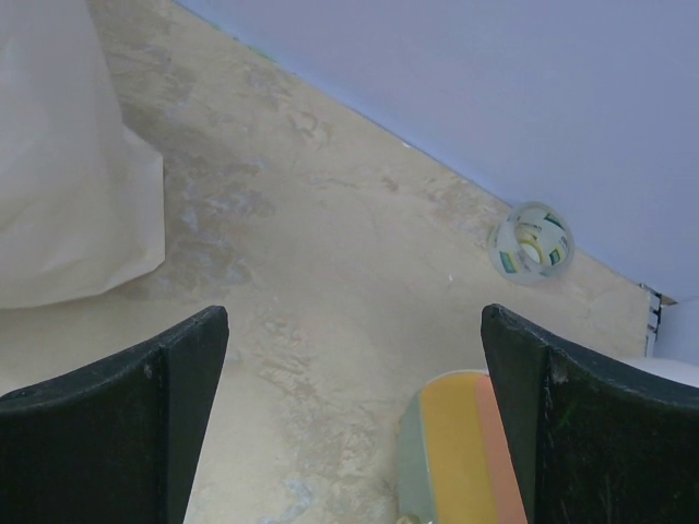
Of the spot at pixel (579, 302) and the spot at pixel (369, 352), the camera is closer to the spot at pixel (369, 352).
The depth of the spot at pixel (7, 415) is 0.058 m.
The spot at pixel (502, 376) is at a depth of 0.129 m.
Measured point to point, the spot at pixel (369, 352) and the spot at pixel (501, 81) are 0.320 m apart.
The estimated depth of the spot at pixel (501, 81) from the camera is 0.455 m.
